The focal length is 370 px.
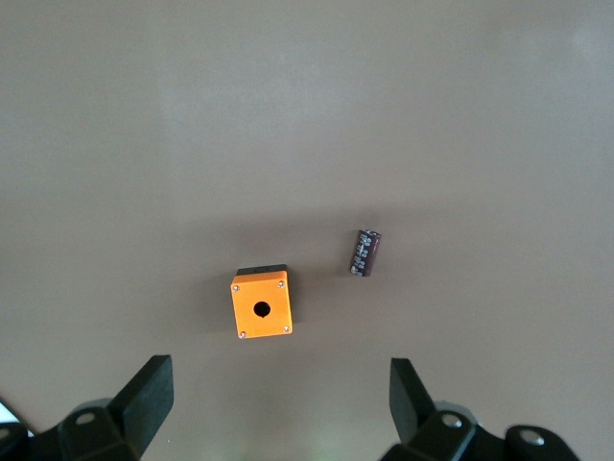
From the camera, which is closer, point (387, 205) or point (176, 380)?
point (387, 205)

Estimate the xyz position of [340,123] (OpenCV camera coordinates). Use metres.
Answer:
(0.041, -0.145, 0.497)

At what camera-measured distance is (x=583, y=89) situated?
502mm

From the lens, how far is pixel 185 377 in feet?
1.874

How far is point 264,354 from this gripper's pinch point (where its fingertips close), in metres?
0.429

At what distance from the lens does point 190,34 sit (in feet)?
1.518

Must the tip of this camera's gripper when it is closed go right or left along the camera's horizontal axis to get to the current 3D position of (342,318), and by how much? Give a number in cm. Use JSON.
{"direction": "right", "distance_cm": 6.0}

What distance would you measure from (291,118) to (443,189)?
0.235 meters

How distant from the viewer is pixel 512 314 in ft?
1.885

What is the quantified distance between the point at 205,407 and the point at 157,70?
49.9 cm

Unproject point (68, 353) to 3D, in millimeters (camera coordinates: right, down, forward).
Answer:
(-362, 183, 552)

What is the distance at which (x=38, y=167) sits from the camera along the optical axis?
49.0 centimetres

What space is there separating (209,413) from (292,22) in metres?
0.583

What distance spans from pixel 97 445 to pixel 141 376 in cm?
3.0

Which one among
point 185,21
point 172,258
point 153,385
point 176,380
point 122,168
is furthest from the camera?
point 176,380

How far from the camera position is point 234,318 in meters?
0.553

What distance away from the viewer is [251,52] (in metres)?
0.471

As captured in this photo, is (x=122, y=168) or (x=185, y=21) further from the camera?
(x=122, y=168)

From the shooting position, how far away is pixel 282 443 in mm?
608

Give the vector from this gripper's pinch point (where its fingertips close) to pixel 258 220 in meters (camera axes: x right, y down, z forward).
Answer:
(-0.060, -0.076, 0.357)

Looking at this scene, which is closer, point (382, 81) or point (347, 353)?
point (382, 81)

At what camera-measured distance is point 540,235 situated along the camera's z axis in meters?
0.547

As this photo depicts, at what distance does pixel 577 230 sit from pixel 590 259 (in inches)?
2.12

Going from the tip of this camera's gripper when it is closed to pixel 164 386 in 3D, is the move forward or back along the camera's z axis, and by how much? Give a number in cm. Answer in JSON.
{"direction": "back", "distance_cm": 1.8}

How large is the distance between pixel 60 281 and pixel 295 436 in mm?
433

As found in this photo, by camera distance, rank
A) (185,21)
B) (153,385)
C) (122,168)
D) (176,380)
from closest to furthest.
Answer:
(153,385)
(185,21)
(122,168)
(176,380)

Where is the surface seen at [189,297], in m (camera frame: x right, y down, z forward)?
(-0.175, 0.095, 0.542)
